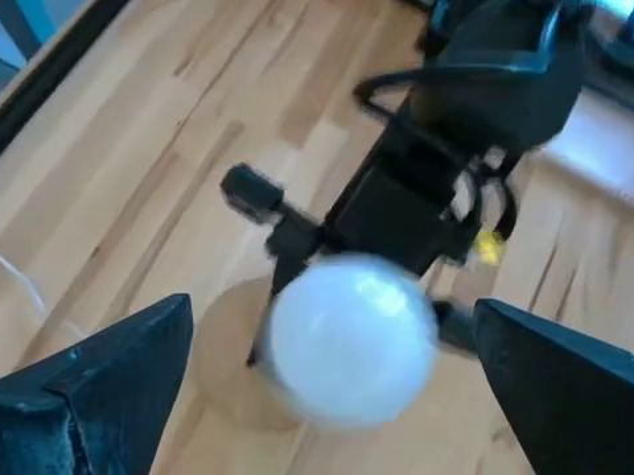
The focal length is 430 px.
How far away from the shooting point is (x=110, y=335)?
0.078 m

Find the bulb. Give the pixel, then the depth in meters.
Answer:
[350,346], 0.143 meters

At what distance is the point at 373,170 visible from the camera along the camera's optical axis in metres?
0.206

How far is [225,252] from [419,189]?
0.285 m

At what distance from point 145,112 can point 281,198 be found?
30.6 centimetres

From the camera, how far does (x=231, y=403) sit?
1.317ft

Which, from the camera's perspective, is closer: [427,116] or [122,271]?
[427,116]

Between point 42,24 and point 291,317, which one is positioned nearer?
point 291,317

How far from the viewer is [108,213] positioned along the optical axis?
43.1 cm

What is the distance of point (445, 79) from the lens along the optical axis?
204mm

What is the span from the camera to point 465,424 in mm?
451

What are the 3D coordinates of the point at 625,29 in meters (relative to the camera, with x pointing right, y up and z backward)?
(0.423, 0.286, -0.624)

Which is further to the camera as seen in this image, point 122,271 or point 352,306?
point 122,271

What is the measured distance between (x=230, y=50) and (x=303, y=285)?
0.458m

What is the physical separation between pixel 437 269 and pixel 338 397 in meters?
0.372

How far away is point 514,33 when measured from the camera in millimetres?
202

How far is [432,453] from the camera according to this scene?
1.425 ft

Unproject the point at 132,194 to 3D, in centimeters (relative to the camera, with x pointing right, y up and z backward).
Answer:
(-19.7, 4.6, -44.3)
